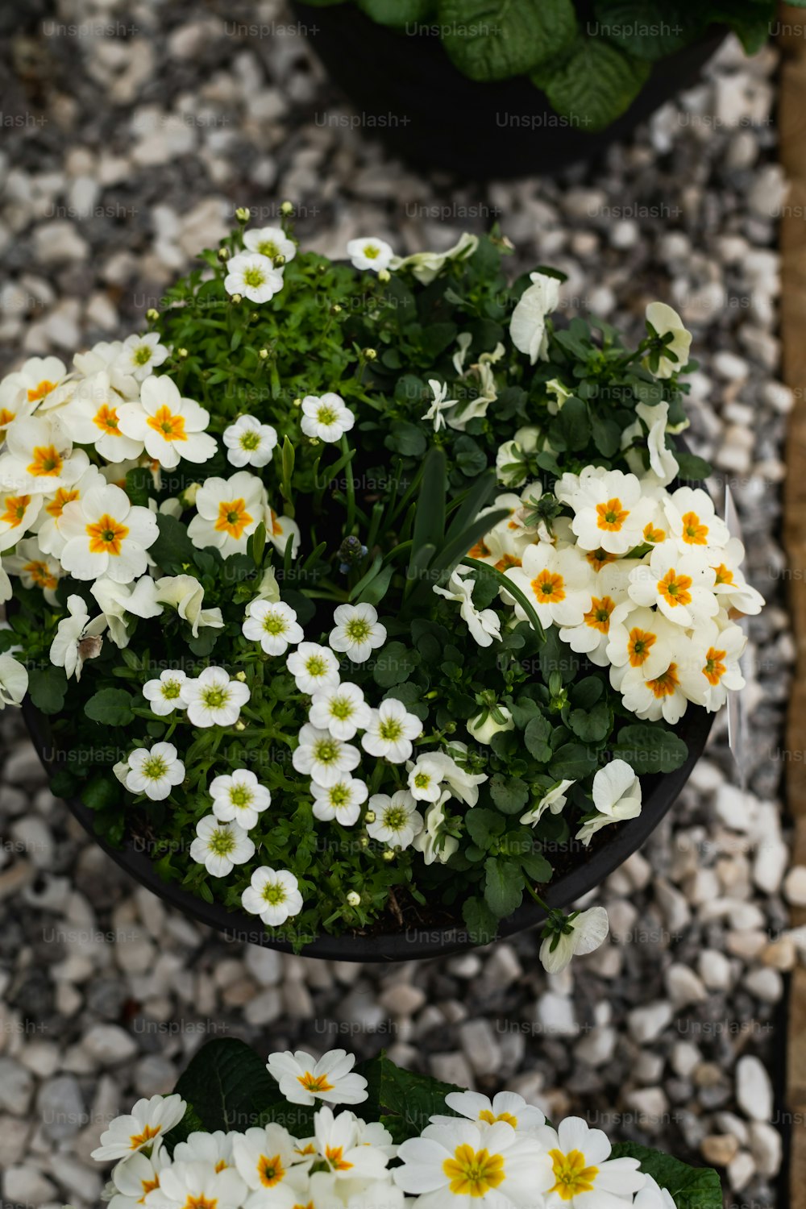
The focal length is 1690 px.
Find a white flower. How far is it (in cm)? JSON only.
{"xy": [493, 1110], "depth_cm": 59.3}
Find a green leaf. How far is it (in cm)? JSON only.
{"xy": [593, 85], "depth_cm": 79.8}
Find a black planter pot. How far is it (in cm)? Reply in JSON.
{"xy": [409, 940], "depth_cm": 64.3}
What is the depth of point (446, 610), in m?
0.64
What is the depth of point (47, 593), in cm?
65.5
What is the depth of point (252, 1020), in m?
0.80
